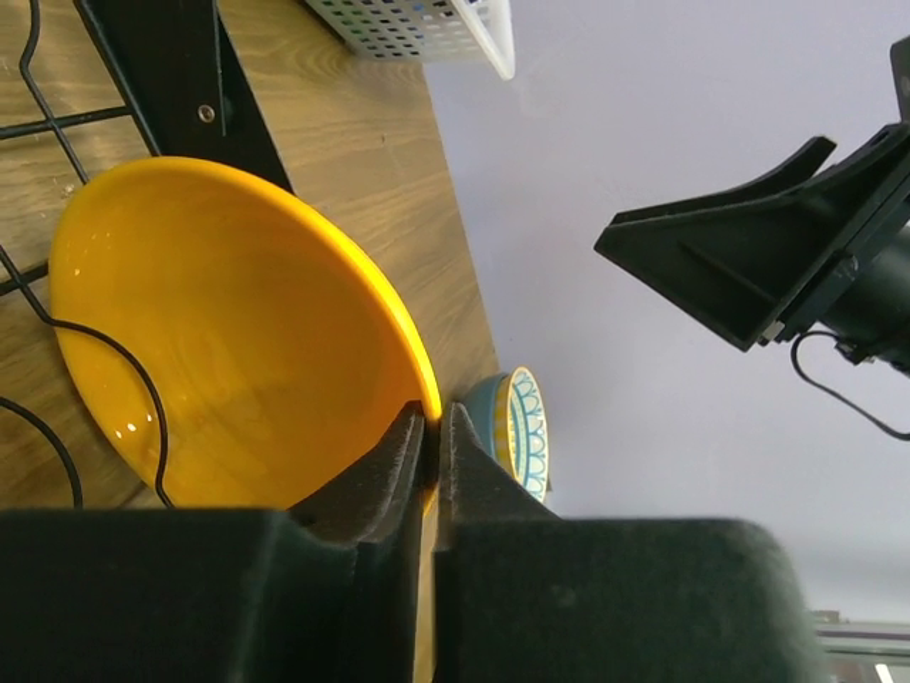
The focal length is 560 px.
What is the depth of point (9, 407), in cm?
16.2
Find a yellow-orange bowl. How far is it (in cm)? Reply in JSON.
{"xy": [282, 355], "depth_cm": 17.4}
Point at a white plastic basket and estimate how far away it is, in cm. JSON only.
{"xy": [384, 29], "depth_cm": 35.2}
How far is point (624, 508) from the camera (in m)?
0.690
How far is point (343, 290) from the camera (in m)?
0.148
